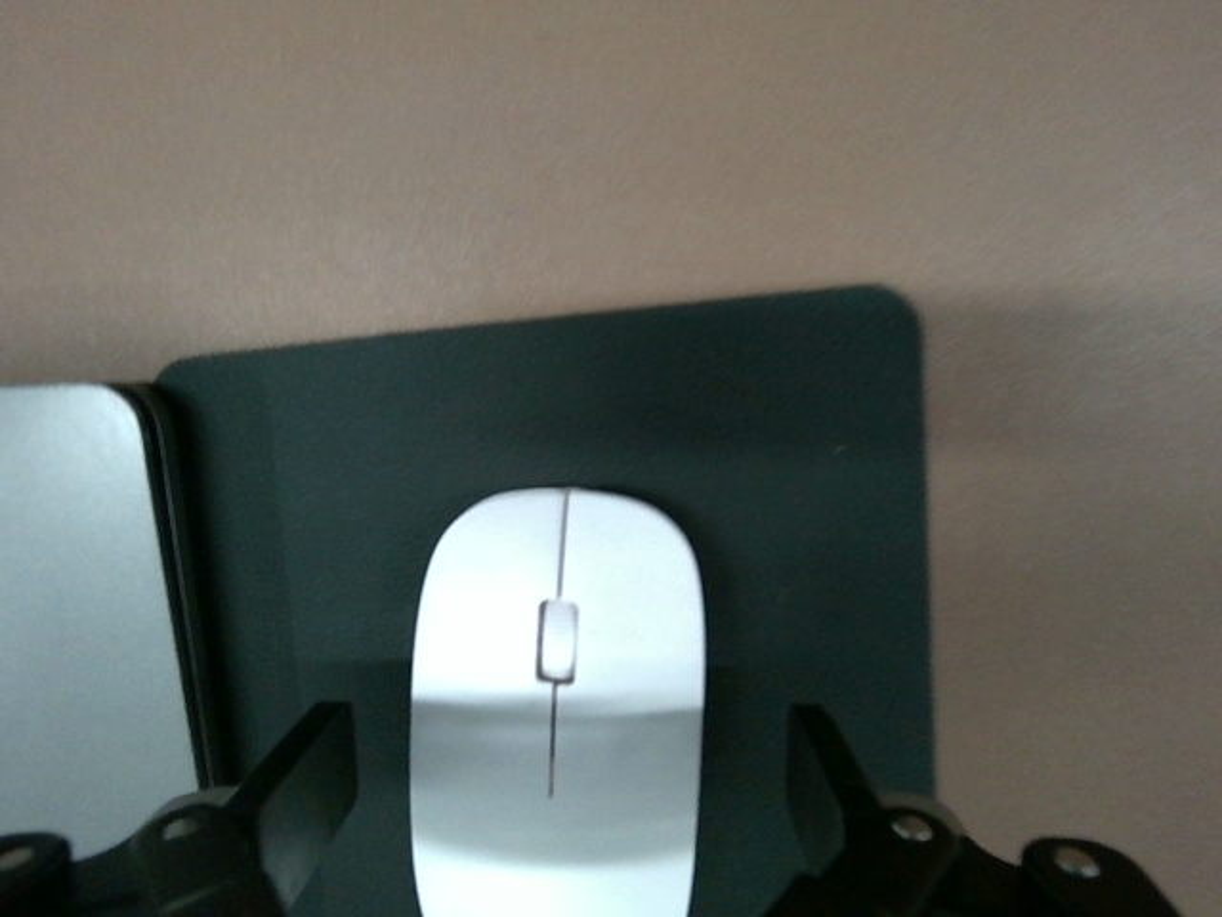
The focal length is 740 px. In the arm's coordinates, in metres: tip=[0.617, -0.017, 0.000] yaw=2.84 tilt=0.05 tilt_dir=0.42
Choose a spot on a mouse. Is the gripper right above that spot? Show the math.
Mouse: pixel (558, 644)
Spot straight below the gripper: (570, 746)
Error right in the picture ≈ 0.000 m
Error up in the picture ≈ 0.030 m
Picture right, in the arm's axes = (cos(yaw), sin(yaw)) = (cos(2.84), sin(2.84)) = (-0.955, 0.297)
Picture up, in the arm's axes = (-sin(yaw), cos(yaw)) = (-0.297, -0.955)
Move = error right * picture right + error up * picture up = 0.000 * (-0.955, 0.297) + 0.030 * (-0.297, -0.955) = (-0.009, -0.029) m
New position = tip + move = (0.617, -0.017) + (-0.009, -0.029) = (0.608, -0.046) m
Distance to move = sqrt((-0.009)^2 + (-0.029)^2) = 0.030 m
Lined up (within 0.02 m)? 0.030 >= 0.02, so no
